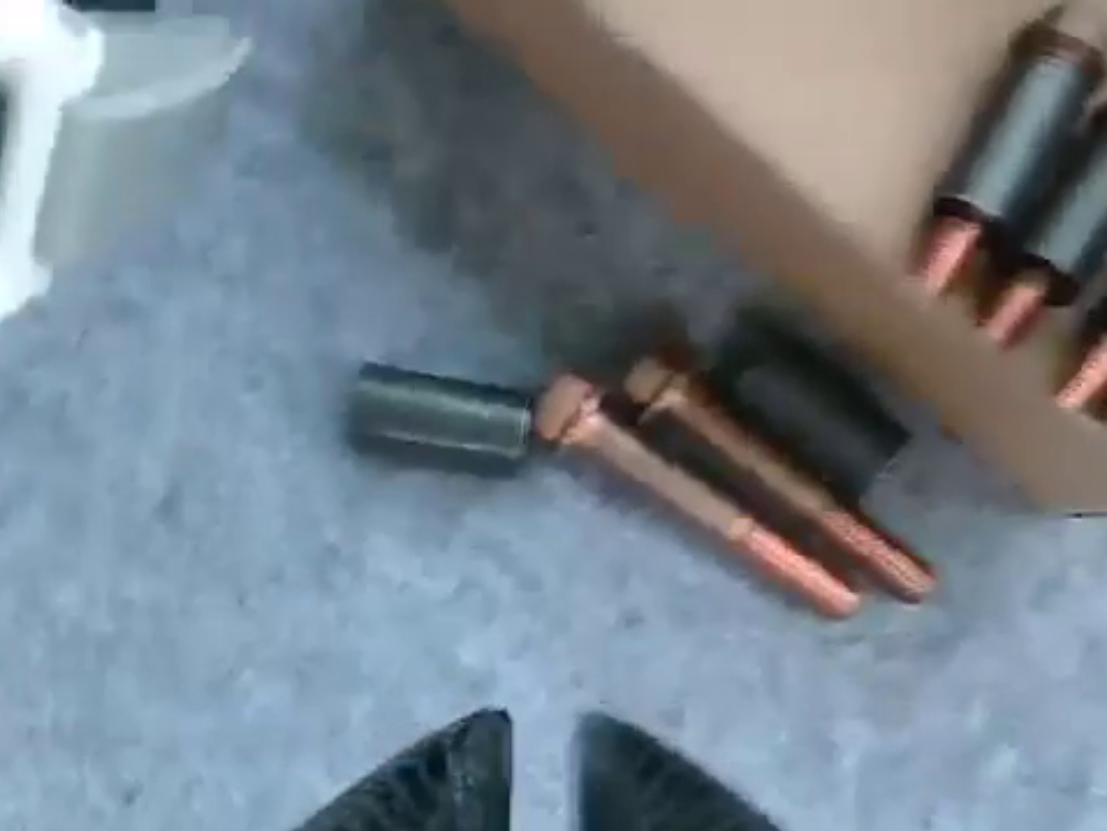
the dark sleeve width, estimated	1.5 cm
the dark sleeve long side	3.8 cm
